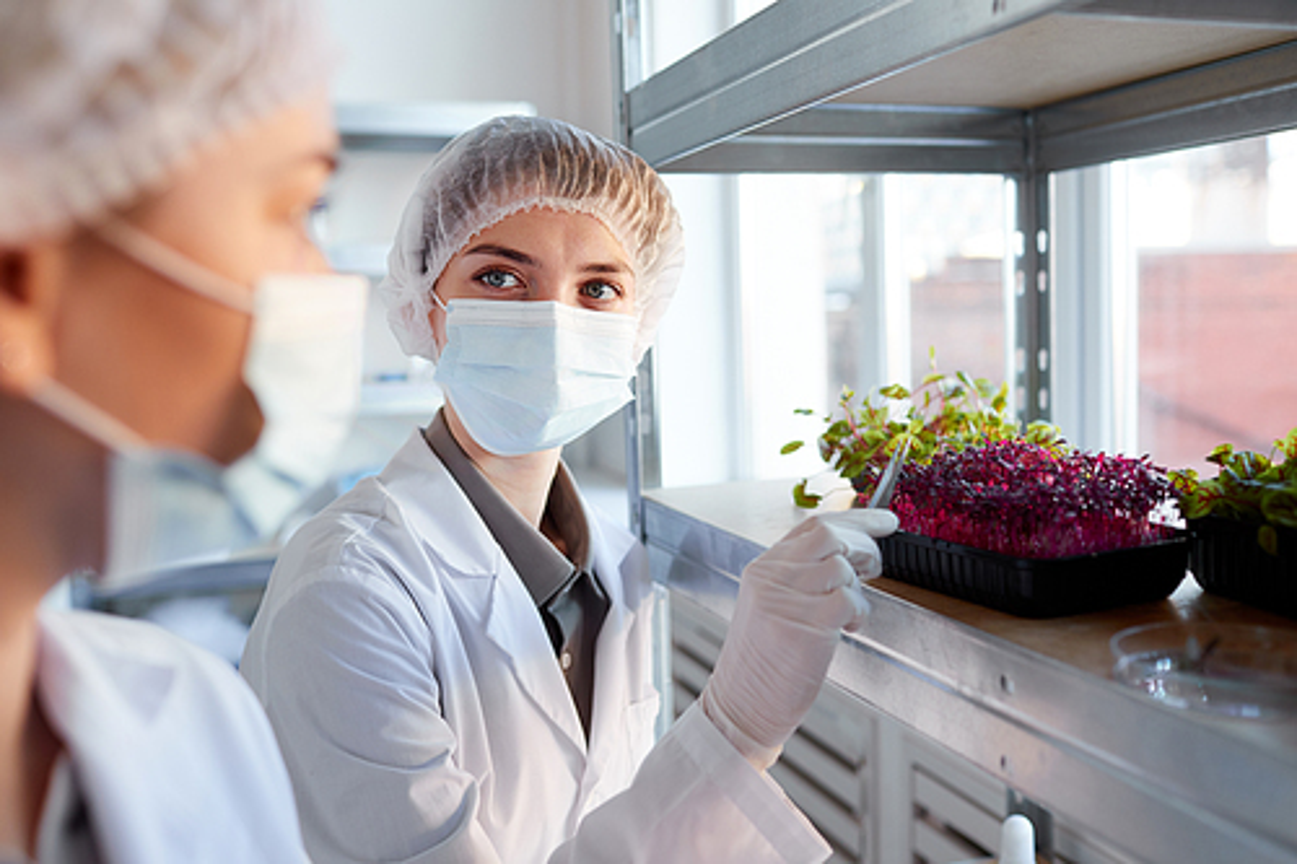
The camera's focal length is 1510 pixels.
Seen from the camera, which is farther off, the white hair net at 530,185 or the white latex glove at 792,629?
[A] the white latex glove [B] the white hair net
[B] the white hair net
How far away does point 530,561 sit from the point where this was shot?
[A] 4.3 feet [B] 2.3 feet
[A] 4.3 feet
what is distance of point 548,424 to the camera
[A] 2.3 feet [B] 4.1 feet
[B] 4.1 feet
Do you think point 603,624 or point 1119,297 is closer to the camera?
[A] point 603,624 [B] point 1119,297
[A] point 603,624
